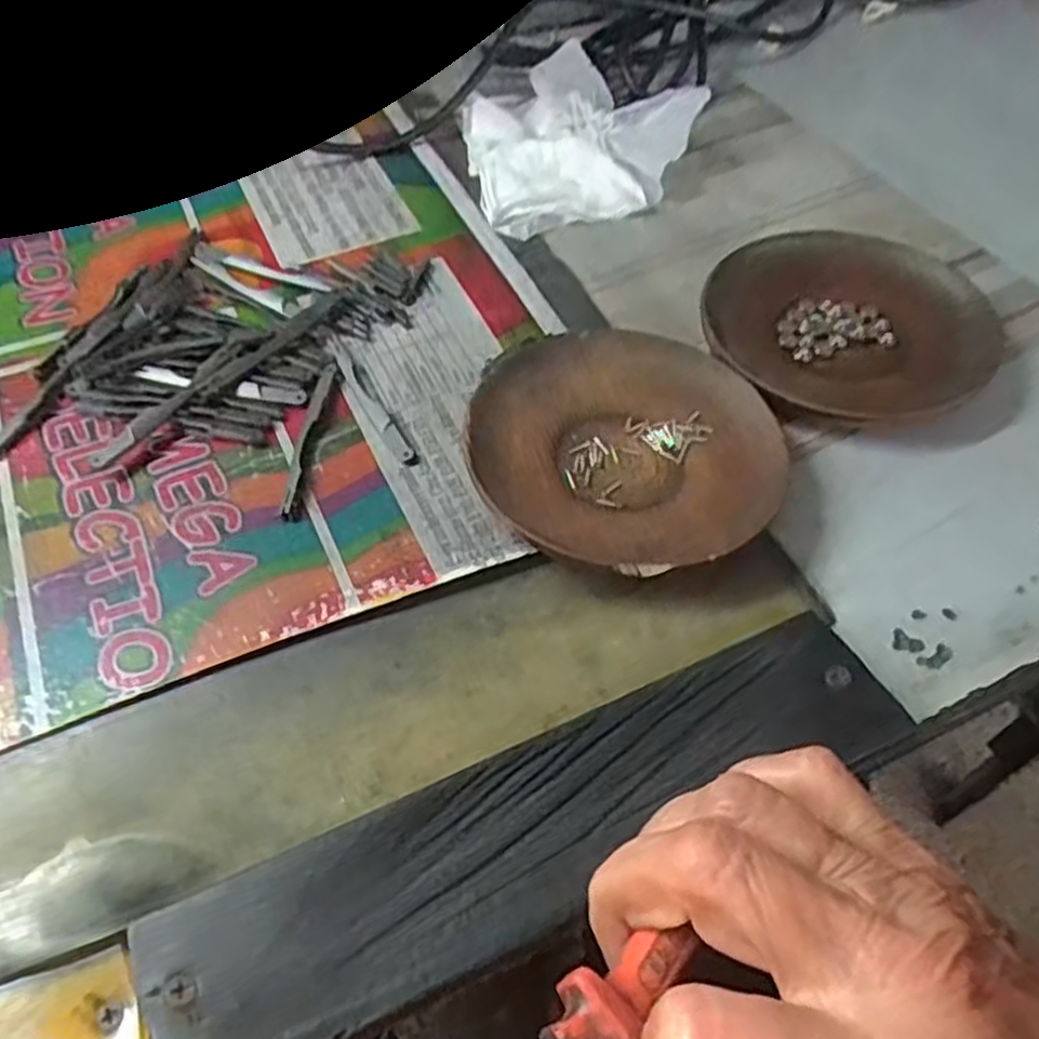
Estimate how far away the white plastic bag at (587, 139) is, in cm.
42.7
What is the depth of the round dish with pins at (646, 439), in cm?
31.0
